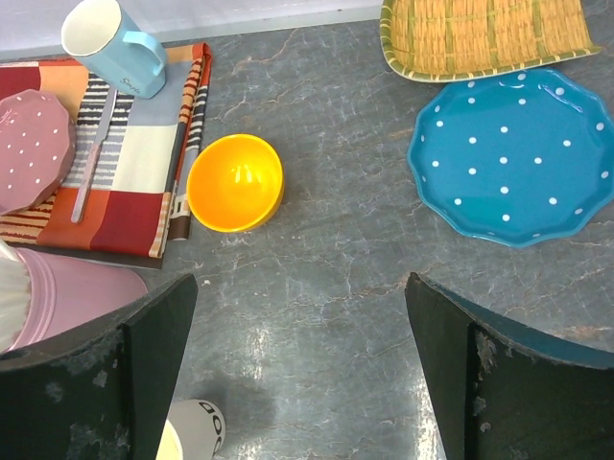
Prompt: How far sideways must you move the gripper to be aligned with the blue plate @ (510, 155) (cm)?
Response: 21.9cm to the right

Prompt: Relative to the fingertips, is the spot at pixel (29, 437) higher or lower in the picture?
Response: lower

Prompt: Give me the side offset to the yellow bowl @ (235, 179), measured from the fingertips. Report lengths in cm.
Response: 7.8cm to the left

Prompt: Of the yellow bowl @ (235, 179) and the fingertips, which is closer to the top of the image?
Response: the yellow bowl @ (235, 179)

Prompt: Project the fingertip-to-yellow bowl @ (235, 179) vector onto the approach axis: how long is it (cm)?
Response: 25.1cm

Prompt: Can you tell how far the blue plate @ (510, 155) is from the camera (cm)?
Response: 39.0cm

